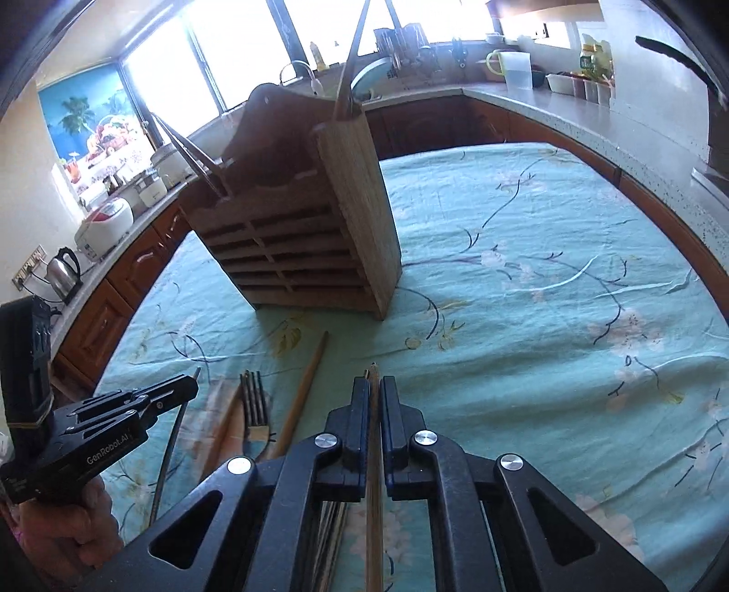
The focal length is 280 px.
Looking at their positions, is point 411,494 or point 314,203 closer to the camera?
point 411,494

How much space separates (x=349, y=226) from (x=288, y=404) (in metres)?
0.115

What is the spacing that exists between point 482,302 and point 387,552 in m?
0.160

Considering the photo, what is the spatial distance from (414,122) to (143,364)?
1.135 meters

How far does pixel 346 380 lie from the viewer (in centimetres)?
17.0

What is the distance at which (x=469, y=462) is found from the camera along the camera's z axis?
67mm

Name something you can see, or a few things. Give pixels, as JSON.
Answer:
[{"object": "wooden chopstick", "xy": [374, 456]}, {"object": "kettle", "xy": [64, 273]}]

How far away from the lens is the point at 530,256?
0.630 ft

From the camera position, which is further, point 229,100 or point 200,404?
point 229,100

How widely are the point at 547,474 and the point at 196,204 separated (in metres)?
0.277

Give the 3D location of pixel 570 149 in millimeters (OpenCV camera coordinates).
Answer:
(331, -269, 314)

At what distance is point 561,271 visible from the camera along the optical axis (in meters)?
0.173

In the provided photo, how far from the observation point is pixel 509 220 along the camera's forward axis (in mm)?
228

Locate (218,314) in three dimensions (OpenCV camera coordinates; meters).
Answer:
(-0.158, 0.003, 0.262)

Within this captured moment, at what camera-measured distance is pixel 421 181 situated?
12.85 inches

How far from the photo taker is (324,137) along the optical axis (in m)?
0.111

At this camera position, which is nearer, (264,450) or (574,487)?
(574,487)

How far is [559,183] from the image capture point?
252 millimetres
